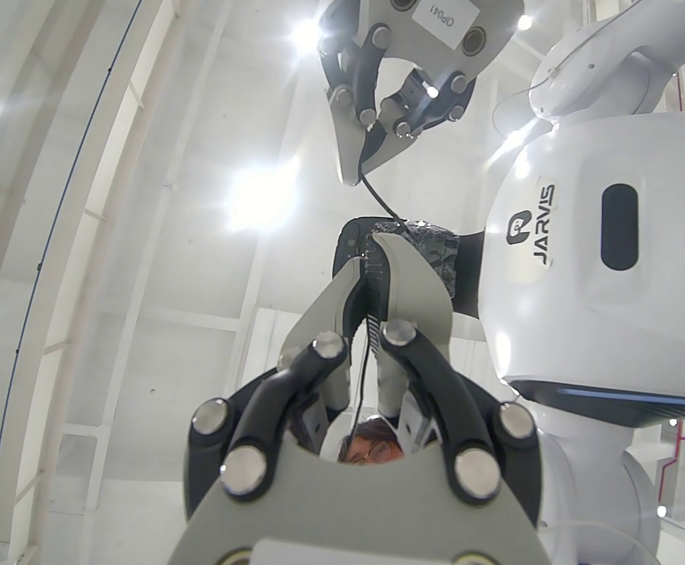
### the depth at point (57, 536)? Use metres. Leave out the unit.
4.723

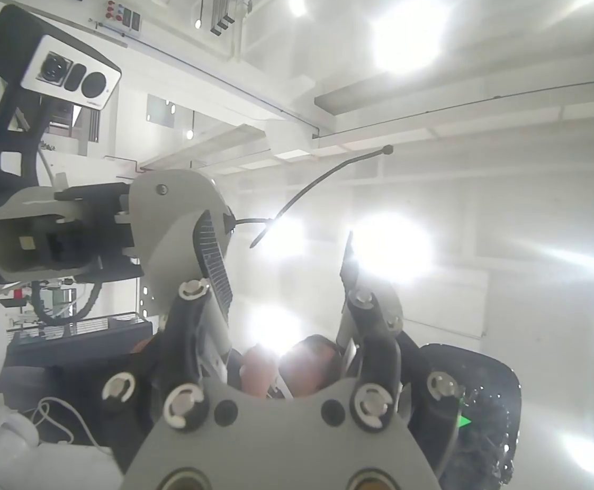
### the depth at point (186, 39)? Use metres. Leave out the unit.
3.920

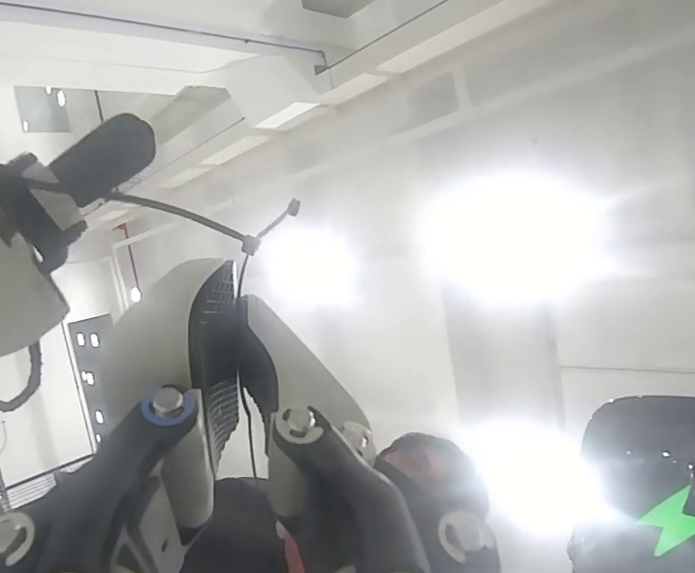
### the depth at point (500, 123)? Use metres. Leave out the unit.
6.521

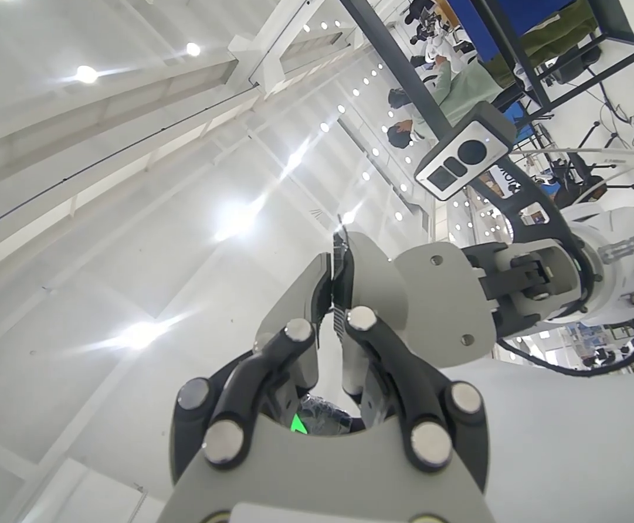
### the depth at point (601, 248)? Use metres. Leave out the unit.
0.180

